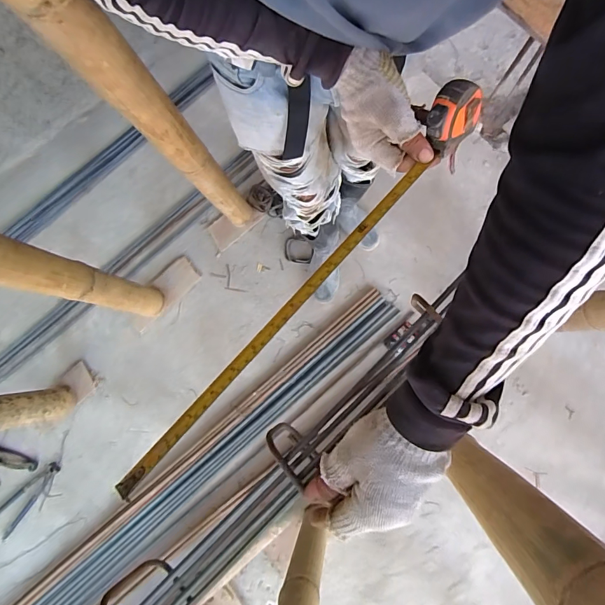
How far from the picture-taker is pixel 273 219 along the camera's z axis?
136.0 centimetres

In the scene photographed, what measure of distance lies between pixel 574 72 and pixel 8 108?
161.2cm

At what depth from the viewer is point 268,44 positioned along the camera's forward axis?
0.34 m

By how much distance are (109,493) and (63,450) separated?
0.672ft

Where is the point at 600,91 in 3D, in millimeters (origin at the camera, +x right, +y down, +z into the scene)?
(143, -102, 170)

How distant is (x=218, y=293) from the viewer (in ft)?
4.42

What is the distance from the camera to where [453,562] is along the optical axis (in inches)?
47.32

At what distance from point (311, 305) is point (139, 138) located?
33.96 inches

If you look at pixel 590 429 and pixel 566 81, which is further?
pixel 590 429

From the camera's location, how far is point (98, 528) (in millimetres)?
1291

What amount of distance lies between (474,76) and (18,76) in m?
1.58

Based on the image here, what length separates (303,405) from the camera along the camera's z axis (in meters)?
1.27

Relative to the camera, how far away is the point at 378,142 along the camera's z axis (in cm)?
38.5

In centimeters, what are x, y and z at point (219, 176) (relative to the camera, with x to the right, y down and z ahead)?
(-20.9, -32.5, 97.0)

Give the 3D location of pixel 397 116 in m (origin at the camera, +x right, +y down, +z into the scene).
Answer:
(0.092, -0.180, 0.352)

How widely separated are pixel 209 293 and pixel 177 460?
0.52m

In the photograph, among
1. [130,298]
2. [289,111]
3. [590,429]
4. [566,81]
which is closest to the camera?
[566,81]

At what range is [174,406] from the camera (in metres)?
1.28

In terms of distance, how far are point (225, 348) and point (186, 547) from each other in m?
0.56

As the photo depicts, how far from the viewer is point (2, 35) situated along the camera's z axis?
1.09 meters

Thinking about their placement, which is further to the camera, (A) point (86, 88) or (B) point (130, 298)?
(A) point (86, 88)

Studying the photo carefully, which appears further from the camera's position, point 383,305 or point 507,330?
point 383,305

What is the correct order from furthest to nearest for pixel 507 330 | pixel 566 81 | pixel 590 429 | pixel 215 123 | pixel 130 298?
pixel 215 123, pixel 590 429, pixel 130 298, pixel 507 330, pixel 566 81
